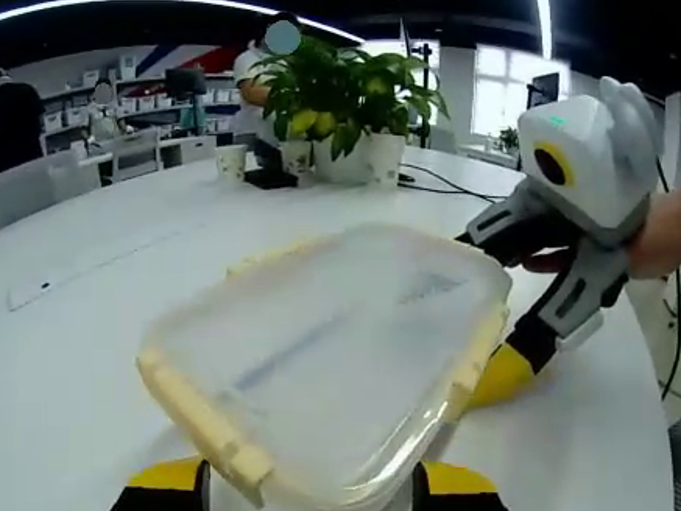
Prompt: Which of pixel <253, 207> and pixel <106, 195> is at the greater distance from the camera?
Options: pixel <106, 195> | pixel <253, 207>
Response: pixel <106, 195>

Prompt: Distance of pixel <340, 116> from the lens?
Options: 32 centimeters | 56 centimeters | 18 centimeters | 99 centimeters
Response: 56 centimeters

Prompt: Depth estimate for the potted plant at <342, 105>, please.
Options: 57 centimeters | 34 centimeters | 21 centimeters | 13 centimeters
Response: 57 centimeters

Prompt: How far away from the viewer does pixel <173, 468> sit?
Options: 15 centimeters | 7 centimeters | 32 centimeters
Response: 7 centimeters

Prompt: In three-dimensional space, how far apart are the potted plant at <342, 105> and pixel <253, 207>?
Options: 47 centimeters | 85 centimeters | 14 centimeters | 26 centimeters
Response: 26 centimeters

Prompt: Compare the depth of pixel <490, 430> and pixel <150, 315>; which is closer to the camera?
Options: pixel <490, 430> | pixel <150, 315>
Response: pixel <490, 430>

Prompt: Checking: how far is pixel <122, 211> from my camera right now?
Options: 51 centimeters | 92 centimeters | 28 centimeters
Response: 51 centimeters

Prompt: What is the direct line distance between pixel <173, 468> and pixel <490, 430>?
Options: 16 centimeters | 7 centimeters
Response: 16 centimeters

